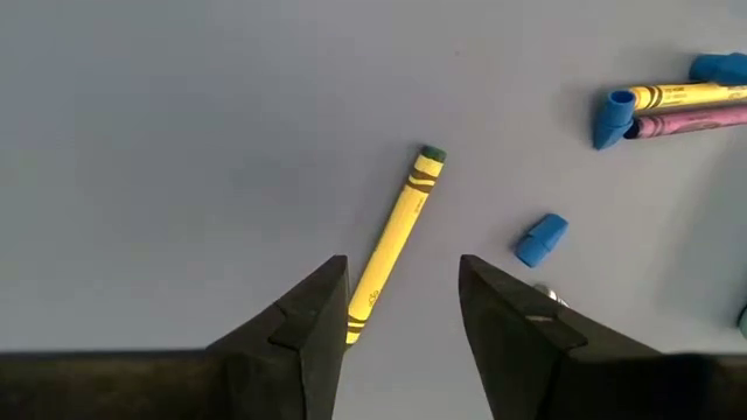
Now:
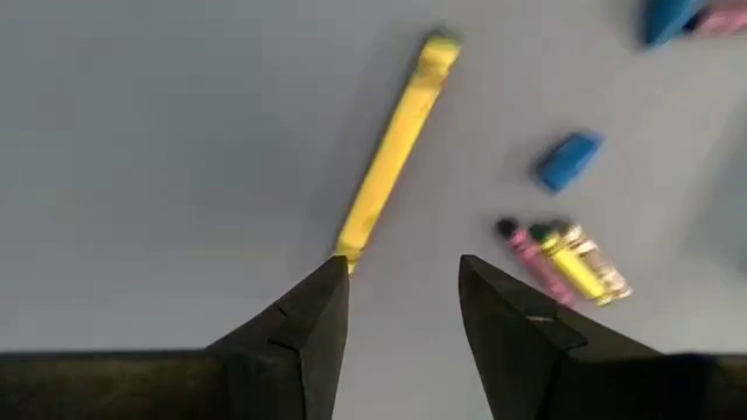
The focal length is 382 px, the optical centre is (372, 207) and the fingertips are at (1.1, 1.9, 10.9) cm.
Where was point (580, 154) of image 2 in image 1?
[551, 233]
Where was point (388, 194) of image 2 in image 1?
[389, 272]
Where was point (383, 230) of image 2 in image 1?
[386, 304]
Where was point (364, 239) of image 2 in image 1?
[368, 312]
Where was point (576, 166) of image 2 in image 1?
[547, 244]
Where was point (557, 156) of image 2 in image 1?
[530, 236]
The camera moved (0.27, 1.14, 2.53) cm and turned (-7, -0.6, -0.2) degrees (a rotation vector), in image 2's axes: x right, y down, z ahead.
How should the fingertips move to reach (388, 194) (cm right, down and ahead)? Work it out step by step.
Match in image 1: (389, 272)
Lens distortion: small
With the camera's turn undone = (389, 272) rotated by (7, 0.6, 0.2) degrees = (393, 225)
Parallax in y = 225 − 194 = 31 px
Pixels from centre = 225 − 207 = 18 px
Depth = (focal length × move down − pixels from centre × move ahead) ÷ parallax = (382 × 1.14 − 18 × 2.53) ÷ 31 = (435.48 − 45.54) ÷ 31 = 389.94 ÷ 31 = 12.6 cm
Right of the camera = (x − centre x) × depth ÷ focal length = (388 − 372) × 12.6 ÷ 382 = 0.5 cm
Down from the camera = (y − centre y) × depth ÷ focal length = (194 − 207) × 12.6 ÷ 382 = -0.4 cm
Offset = (right, down, depth) − fingertips = (0.5, -0.4, 12.6) − (1.1, 1.9, 10.9) = (-0.6, -2.3, 1.7) cm
Would closing now pinch that exact spot? no
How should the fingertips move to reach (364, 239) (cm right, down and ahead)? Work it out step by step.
Match in image 1: (368, 312)
Lens distortion: small
With the camera's turn undone = (368, 312) rotated by (7, 0.6, 0.2) degrees = (372, 263)
Parallax in y = 263 − 239 = 24 px
Pixels from centre = 263 − 207 = 56 px
Depth = (focal length × move down − pixels from centre × move ahead) ÷ parallax = (382 × 1.14 − 56 × 2.53) ÷ 24 = (435.48 − 141.68) ÷ 24 = 293.8 ÷ 24 = 12.2 cm
Right of the camera = (x − centre x) × depth ÷ focal length = (364 − 372) × 12.2 ÷ 382 = -0.3 cm
Down from the camera = (y − centre y) × depth ÷ focal length = (239 − 207) × 12.2 ÷ 382 = 1.0 cm
Offset = (right, down, depth) − fingertips = (-0.3, 1.0, 12.2) − (1.1, 1.9, 10.9) = (-1.4, -0.9, 1.3) cm
Would closing now pinch that exact spot? maybe
